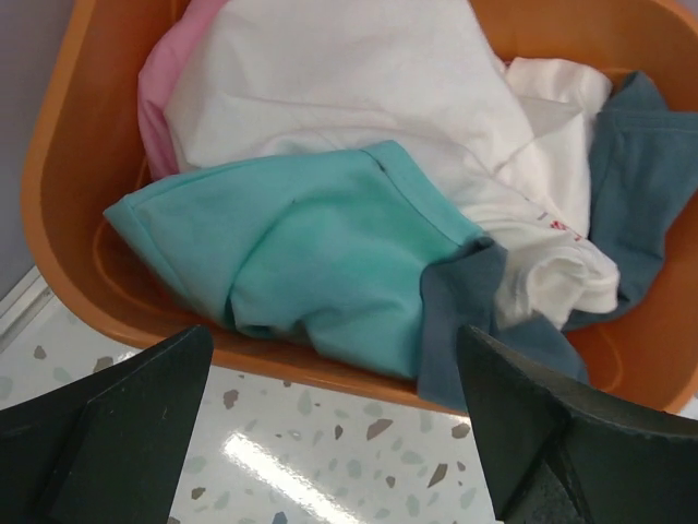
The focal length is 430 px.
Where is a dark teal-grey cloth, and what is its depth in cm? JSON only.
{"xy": [644, 157], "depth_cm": 26.8}
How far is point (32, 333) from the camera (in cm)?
33.4
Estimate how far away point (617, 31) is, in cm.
28.5
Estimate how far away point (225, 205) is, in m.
0.196
